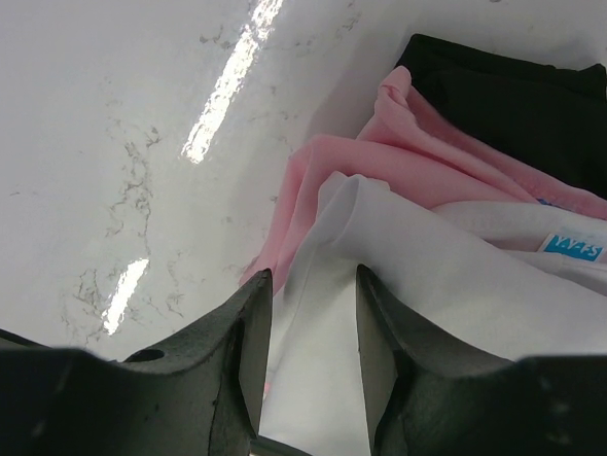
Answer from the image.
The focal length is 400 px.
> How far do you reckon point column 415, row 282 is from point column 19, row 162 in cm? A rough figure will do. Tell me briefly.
21 cm
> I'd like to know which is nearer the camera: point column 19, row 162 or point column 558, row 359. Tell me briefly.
It looks like point column 558, row 359 is nearer.
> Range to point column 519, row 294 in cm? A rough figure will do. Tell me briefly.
Close to 14 cm.
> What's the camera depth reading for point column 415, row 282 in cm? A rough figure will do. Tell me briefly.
The camera is 13 cm from point column 415, row 282.
